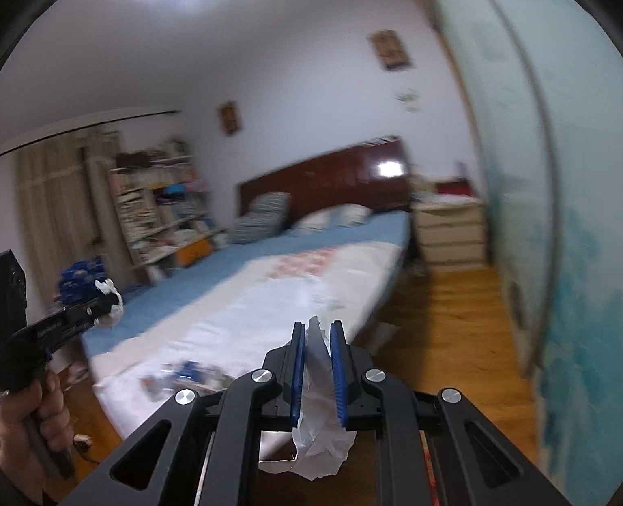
depth reading for the surface at x=389, y=389: 0.07 m.
which nearer the surface at x=420, y=216 or the surface at x=215, y=215: The surface at x=420, y=216.
dist the surface at x=389, y=389 to the surface at x=215, y=215: 3.20 m.
the surface at x=170, y=139 camera range: 2.64 m.
range to the surface at x=485, y=239: 1.44 m.
estimated depth of the surface at x=301, y=185: 2.19 m.
